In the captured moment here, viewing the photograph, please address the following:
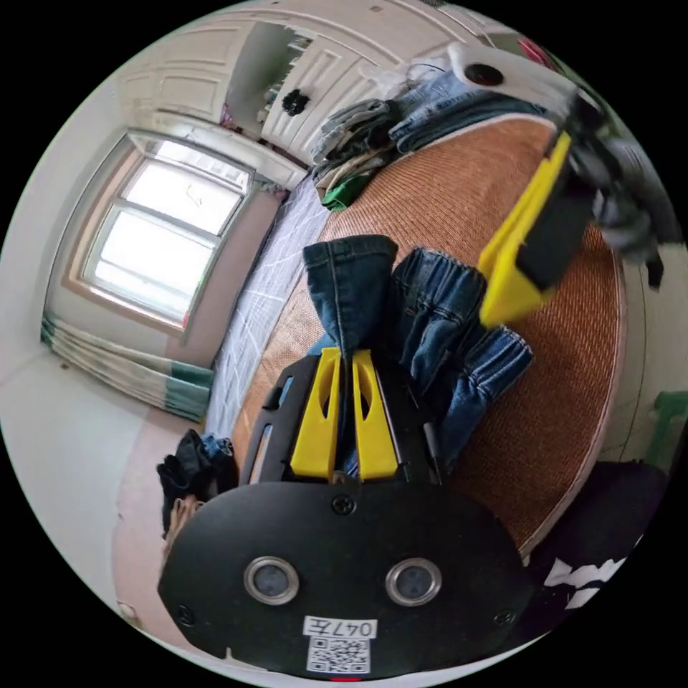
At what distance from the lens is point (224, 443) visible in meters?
1.268

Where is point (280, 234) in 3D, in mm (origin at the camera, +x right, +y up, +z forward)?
(-1005, 1781, 2735)

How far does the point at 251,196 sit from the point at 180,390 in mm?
4354

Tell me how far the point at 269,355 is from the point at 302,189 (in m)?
3.312

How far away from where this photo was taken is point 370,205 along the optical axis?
2.701 ft

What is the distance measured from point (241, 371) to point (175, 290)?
12.358 feet

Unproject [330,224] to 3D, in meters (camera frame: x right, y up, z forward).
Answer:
(-0.100, 0.803, 1.150)

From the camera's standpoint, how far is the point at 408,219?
588 millimetres

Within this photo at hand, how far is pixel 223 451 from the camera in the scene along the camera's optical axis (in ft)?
3.907

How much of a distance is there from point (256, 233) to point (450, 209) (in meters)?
4.497

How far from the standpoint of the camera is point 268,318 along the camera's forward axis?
4.948 ft

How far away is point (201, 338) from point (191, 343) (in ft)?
0.844

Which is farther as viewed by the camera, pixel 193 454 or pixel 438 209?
pixel 193 454

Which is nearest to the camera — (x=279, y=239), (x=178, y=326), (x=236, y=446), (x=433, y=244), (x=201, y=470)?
(x=433, y=244)

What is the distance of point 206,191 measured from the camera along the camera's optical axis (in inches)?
122.16

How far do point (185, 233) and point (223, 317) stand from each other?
2231 mm

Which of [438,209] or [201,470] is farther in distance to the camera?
[201,470]

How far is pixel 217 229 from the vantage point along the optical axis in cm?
357.6

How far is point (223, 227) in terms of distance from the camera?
11.719 ft

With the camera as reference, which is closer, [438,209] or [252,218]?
[438,209]

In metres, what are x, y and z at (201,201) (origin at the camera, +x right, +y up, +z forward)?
(-3.310, 3.408, 3.125)

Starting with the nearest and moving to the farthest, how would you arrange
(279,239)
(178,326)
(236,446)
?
1. (236,446)
2. (279,239)
3. (178,326)

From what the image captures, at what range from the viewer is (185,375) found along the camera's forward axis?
3339mm
